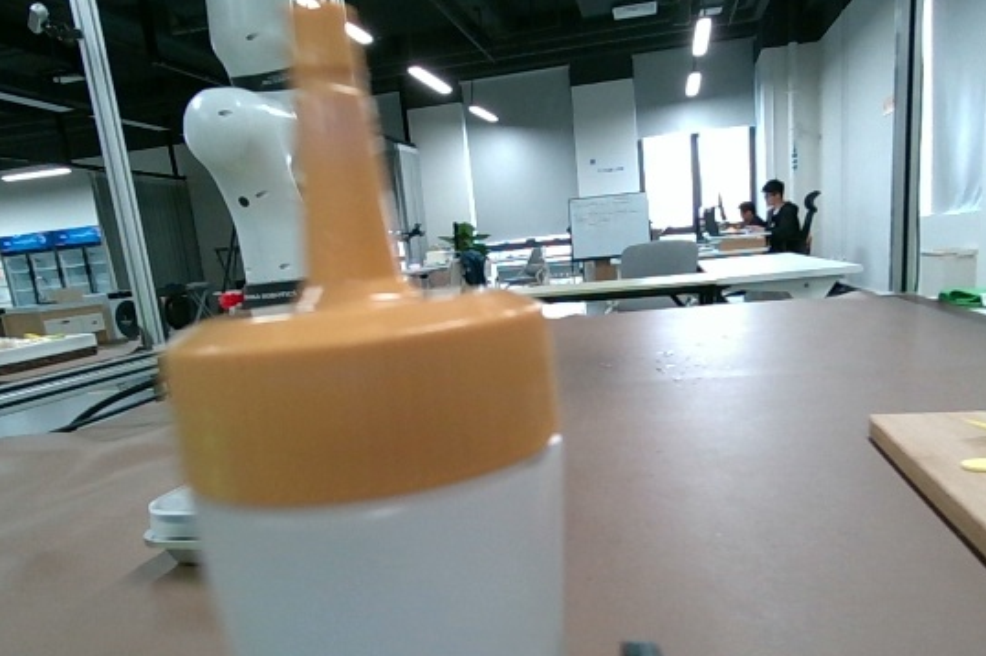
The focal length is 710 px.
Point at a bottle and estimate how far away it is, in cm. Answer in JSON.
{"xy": [391, 647], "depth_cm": 8.5}
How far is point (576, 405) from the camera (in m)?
0.734
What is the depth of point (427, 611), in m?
0.085
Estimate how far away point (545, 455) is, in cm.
10.2
